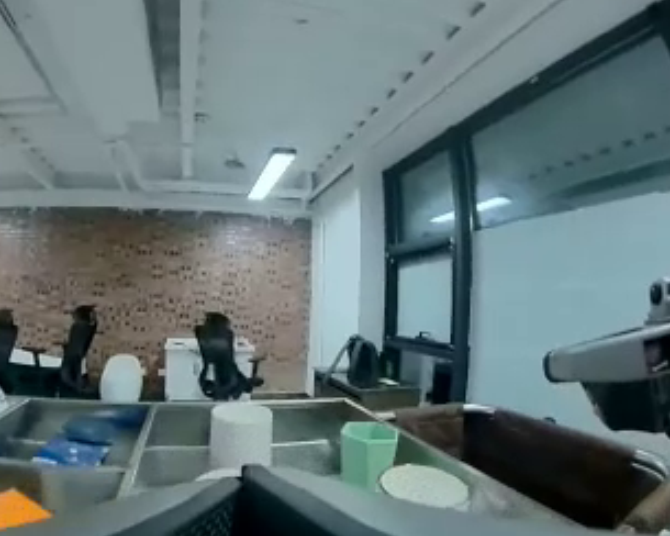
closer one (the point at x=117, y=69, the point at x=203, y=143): the point at x=117, y=69
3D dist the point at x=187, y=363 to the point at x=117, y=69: 9.6 feet
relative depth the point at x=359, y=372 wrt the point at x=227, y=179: -5.2 feet
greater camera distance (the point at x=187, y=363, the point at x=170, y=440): the point at x=187, y=363
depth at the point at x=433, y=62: 7.3 feet
